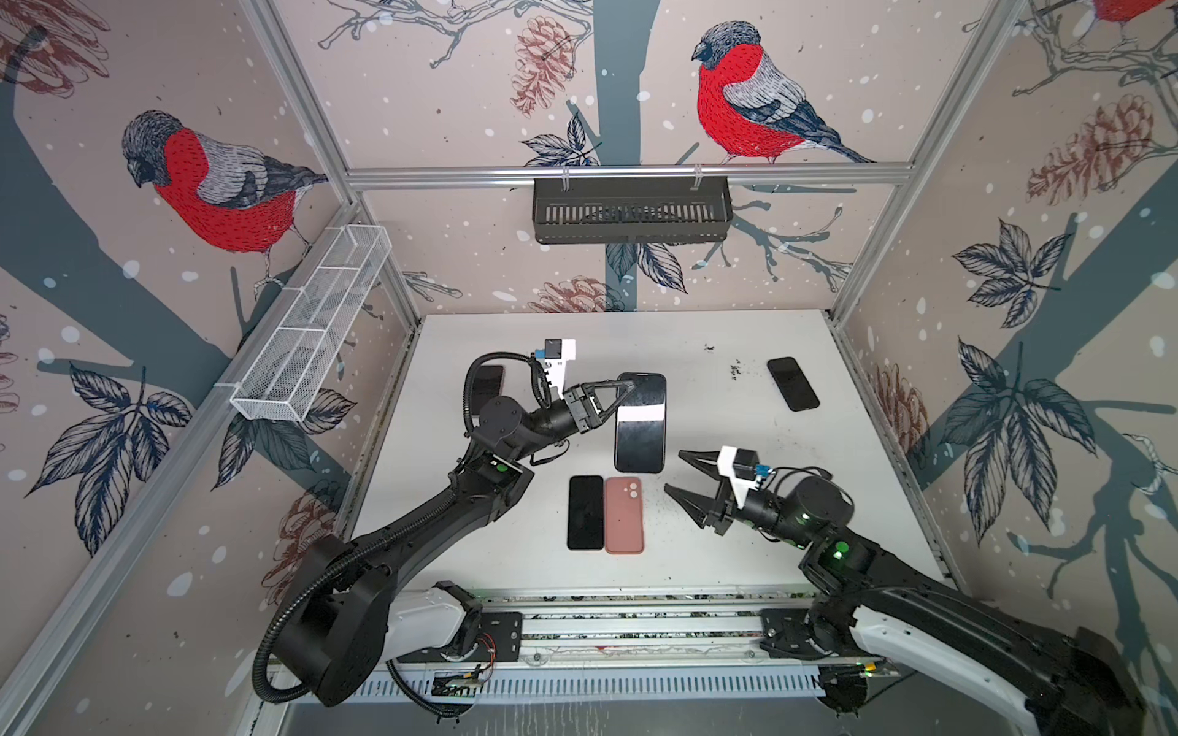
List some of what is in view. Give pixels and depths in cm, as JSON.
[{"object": "aluminium base rail", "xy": [645, 630], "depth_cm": 76.0}, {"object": "black phone", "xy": [794, 385], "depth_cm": 108.9}]
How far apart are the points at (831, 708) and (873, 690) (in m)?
0.078
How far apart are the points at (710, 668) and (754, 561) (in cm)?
20.4
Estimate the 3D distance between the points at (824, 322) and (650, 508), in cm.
74.3
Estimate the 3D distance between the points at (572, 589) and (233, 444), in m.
0.609
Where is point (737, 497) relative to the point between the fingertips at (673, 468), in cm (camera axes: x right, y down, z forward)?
7.6, 2.1, -7.2
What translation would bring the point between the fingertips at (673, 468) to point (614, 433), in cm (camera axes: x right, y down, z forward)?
-9.1, -5.7, -1.8
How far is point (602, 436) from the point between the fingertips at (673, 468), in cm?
12.3
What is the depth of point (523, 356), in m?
0.677
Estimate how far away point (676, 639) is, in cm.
75.6
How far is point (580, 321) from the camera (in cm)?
129.2
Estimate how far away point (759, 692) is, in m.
0.698
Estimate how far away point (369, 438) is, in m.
1.063
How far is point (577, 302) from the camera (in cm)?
127.2
